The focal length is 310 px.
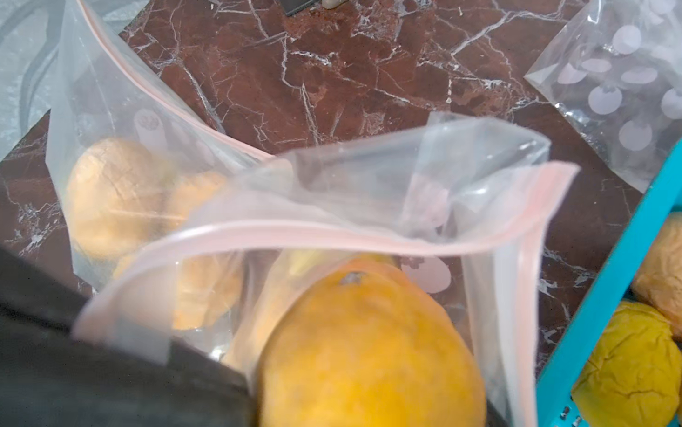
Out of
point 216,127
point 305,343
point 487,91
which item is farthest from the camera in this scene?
point 216,127

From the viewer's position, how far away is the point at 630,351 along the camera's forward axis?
18.1 centimetres

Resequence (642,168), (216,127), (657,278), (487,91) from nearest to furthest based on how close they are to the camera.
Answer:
(657,278)
(642,168)
(487,91)
(216,127)

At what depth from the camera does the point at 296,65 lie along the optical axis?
378mm

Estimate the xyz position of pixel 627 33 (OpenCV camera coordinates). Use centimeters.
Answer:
(27.7, -16.2, 28.4)

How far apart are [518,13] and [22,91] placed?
65.6 cm

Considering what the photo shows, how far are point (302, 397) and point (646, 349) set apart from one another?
0.231m

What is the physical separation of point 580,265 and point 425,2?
0.313 m

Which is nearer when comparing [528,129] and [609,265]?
[609,265]

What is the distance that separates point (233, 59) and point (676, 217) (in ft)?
1.469

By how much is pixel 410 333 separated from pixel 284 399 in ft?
0.101

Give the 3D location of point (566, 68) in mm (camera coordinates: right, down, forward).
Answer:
(215, -128, 284)

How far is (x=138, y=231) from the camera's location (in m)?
0.233

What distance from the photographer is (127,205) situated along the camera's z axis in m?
0.234

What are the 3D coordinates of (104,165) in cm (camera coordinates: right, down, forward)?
(-17.1, -3.2, 24.4)

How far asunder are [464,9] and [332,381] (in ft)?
1.332

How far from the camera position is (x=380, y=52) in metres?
0.357

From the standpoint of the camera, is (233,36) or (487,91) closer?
(487,91)

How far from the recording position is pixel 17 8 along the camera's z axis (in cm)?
43.5

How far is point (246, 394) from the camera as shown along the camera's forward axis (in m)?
0.068

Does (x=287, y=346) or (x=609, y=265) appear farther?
(x=609, y=265)

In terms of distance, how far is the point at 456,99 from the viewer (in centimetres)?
31.9

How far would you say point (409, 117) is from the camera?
324 mm
